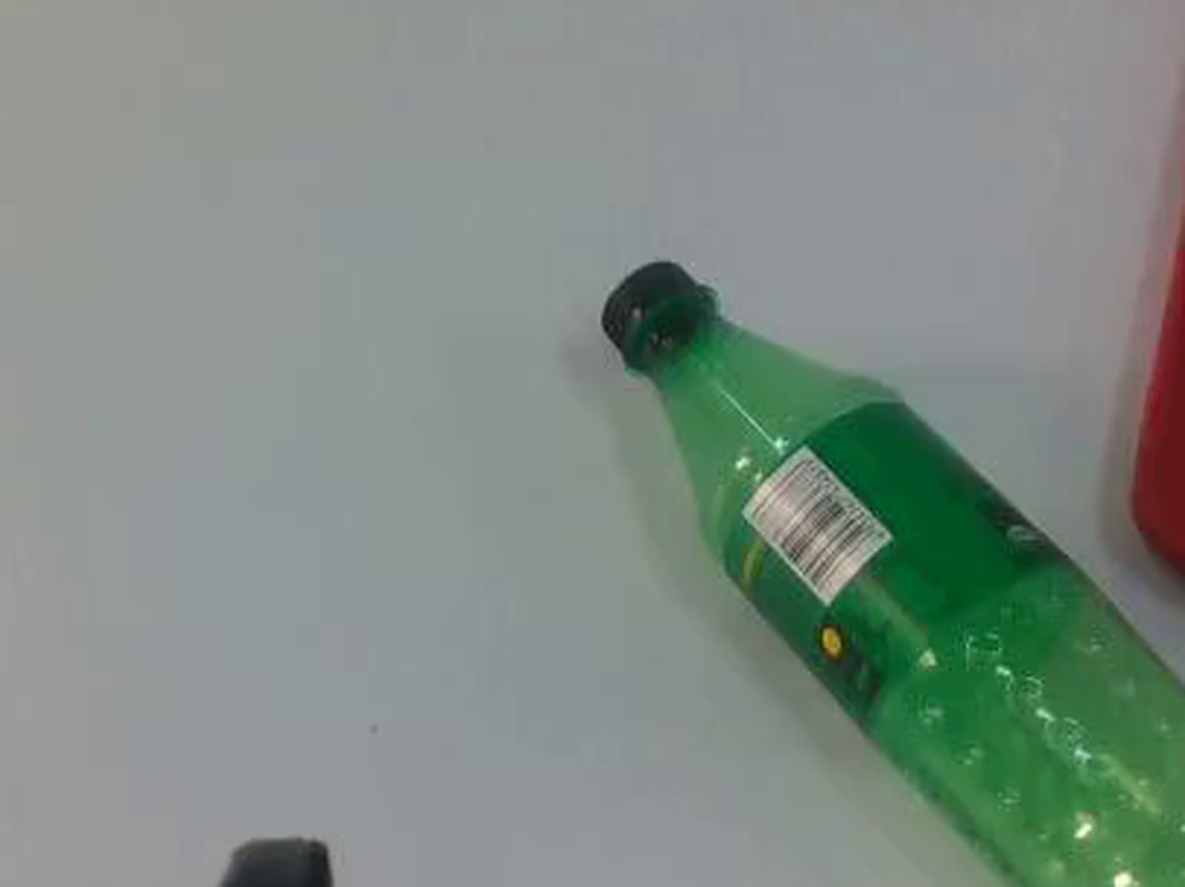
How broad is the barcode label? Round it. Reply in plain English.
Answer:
The span of the barcode label from edge to edge is 2 cm.
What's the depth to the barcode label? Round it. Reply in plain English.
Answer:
The camera depth at the barcode label is 42 cm.
